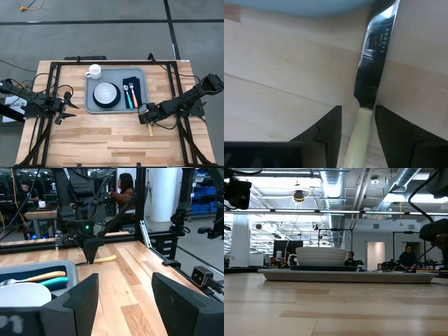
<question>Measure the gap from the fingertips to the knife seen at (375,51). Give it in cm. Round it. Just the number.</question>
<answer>4</answer>
